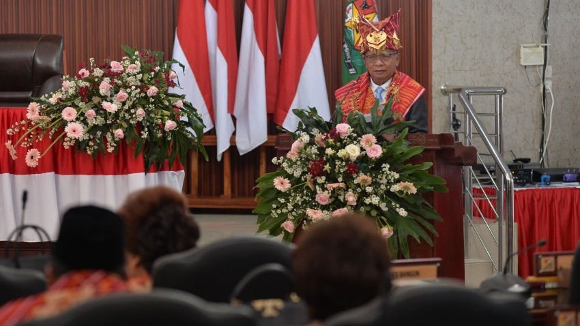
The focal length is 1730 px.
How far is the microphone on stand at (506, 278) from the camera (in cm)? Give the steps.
Endpoints: (543, 239), (524, 299)
True size ≈ 19.5 cm
Size in the image = √((543 − 524)² + (299 − 239)²) = 63 px
Distance = focal length × true size ÷ size in the image = 1730 × 19.5 ÷ 63 = 535.5 cm
